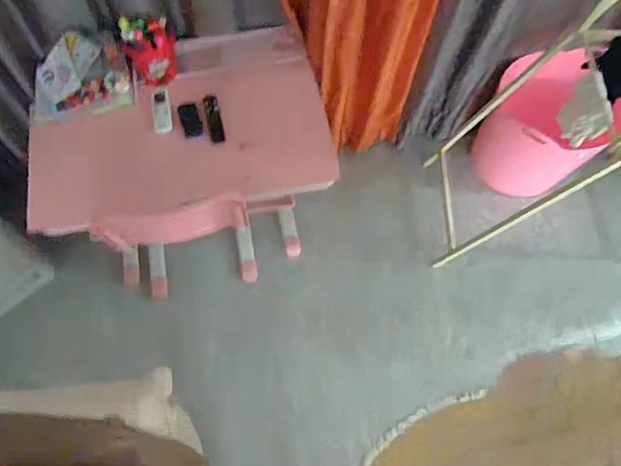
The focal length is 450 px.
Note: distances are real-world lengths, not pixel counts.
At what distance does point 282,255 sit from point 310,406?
1.721ft

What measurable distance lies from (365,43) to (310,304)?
0.869 m

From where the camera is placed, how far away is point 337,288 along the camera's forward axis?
5.438 ft

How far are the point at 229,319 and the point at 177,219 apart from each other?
0.542 metres

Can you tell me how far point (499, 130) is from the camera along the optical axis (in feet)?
5.795

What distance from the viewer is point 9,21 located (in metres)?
1.110

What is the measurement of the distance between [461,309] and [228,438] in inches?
36.69

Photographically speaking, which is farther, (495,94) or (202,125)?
(495,94)

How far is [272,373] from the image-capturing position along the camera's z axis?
1.518 m

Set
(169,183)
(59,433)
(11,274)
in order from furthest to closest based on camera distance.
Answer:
(11,274)
(169,183)
(59,433)

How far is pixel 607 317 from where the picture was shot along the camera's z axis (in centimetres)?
173.0

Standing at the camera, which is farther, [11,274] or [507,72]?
[507,72]

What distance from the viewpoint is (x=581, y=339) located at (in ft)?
5.384

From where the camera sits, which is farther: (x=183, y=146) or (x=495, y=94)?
(x=495, y=94)

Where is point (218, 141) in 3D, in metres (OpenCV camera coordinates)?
(-0.251, -0.246, 1.215)

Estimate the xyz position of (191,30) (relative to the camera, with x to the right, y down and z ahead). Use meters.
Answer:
(-0.346, -0.583, 1.300)

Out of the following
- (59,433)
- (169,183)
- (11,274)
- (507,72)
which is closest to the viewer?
(59,433)

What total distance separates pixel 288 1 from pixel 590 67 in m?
0.823

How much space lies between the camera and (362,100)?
5.506ft

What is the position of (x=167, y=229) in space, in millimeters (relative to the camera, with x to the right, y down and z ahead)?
(-376, -8, 1153)

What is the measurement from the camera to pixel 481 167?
1875mm

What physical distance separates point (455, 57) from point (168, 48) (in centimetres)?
93.1

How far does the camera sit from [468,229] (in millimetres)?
1822
